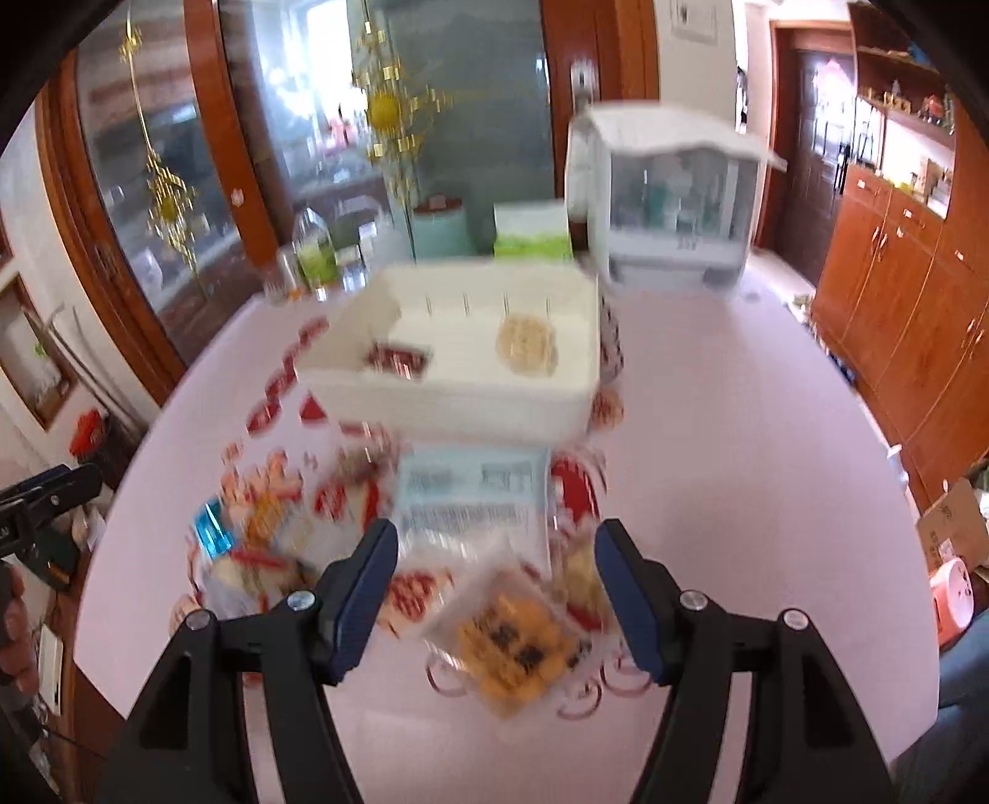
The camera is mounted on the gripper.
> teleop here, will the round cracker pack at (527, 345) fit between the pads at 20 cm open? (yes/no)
yes
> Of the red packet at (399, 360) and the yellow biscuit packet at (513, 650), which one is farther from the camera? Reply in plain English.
The red packet is more distant.
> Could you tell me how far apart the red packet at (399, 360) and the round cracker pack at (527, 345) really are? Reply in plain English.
~16.6 cm
